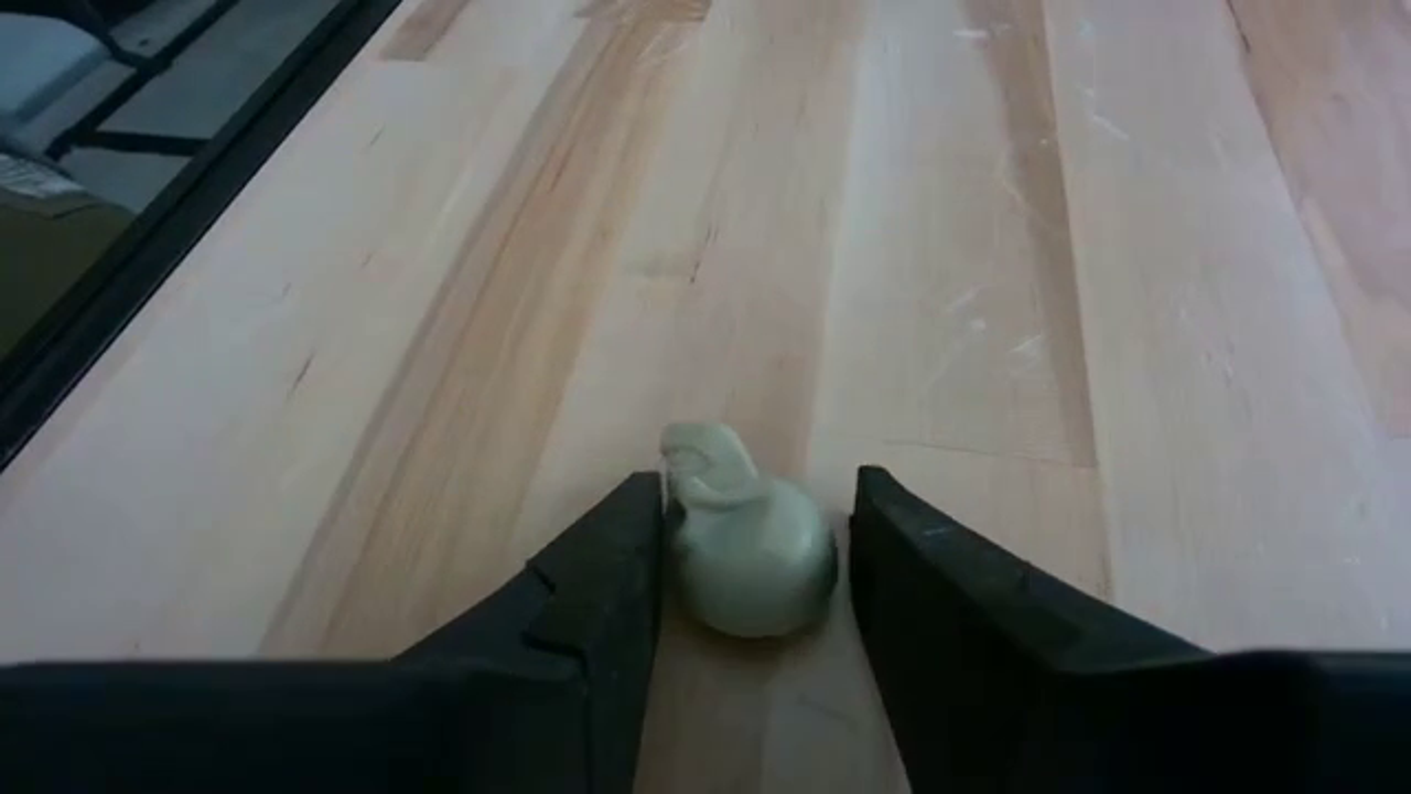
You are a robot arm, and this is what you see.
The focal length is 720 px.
Versus the worktop near (995, 243), is the beige-grey trinket near (746, 548) further right or further left in the image?
Answer: left
As seen in the frame, should the beige-grey trinket near (746, 548) be carried up or down to reach the worktop near (995, 243)?
Answer: up
Is the beige-grey trinket near (746, 548) less than 1 cm wide from edge to edge? True or false?
Answer: false
Judging by depth from the camera, is the worktop near (995, 243) farther or closer than the beige-grey trinket near (746, 548)?
Answer: farther
